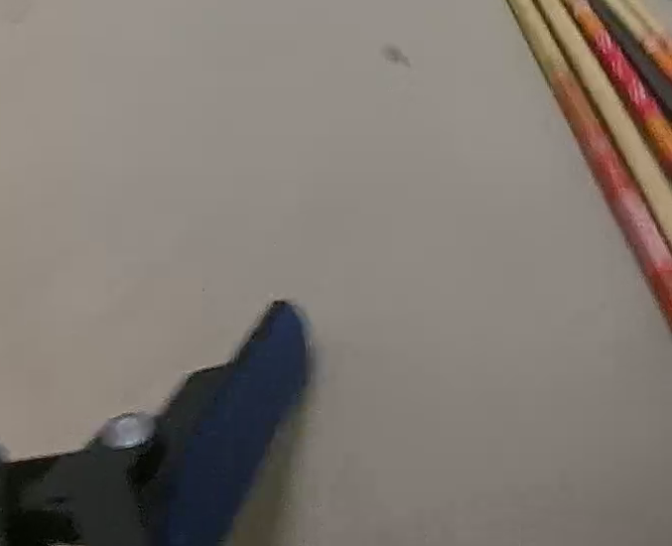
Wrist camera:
**What's the range from the camera to the beige tablecloth at (281, 115), in centimetres?**
17.0cm

**For the surface at (647, 249) and the surface at (186, 473), whose distance to the camera is larger?**
the surface at (647, 249)

**What's the range from the camera to the surface at (600, 392), in centimetres?**
10.9cm

**From where this photo was taken, how far away is the surface at (125, 49), in centimetres?**
21.1cm

